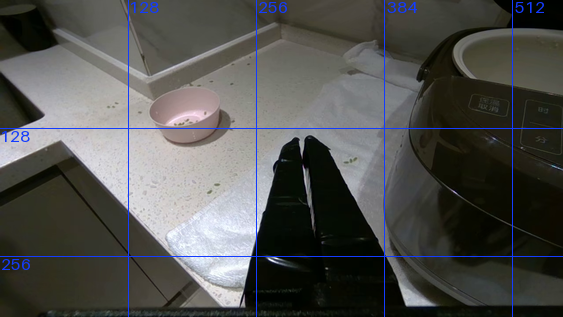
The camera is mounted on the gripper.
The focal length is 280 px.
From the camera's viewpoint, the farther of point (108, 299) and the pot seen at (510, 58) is point (108, 299).
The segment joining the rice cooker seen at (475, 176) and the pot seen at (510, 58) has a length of 28.5 centimetres.
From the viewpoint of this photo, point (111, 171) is 43.6 centimetres away.
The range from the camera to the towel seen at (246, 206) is 37.1 centimetres.
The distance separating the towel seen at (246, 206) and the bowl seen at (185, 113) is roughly 25.9 centimetres.
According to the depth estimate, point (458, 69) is 30.7 centimetres from the camera.
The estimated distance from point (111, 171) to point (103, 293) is 50.1 centimetres.
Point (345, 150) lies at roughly 44.8 centimetres from the camera.
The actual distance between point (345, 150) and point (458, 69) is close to 18.8 centimetres.
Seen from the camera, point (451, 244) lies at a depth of 21.3 centimetres.
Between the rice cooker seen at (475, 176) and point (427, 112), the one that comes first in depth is the rice cooker seen at (475, 176).
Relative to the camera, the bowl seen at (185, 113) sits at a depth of 53.2 centimetres.
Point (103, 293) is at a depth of 74.5 centimetres.
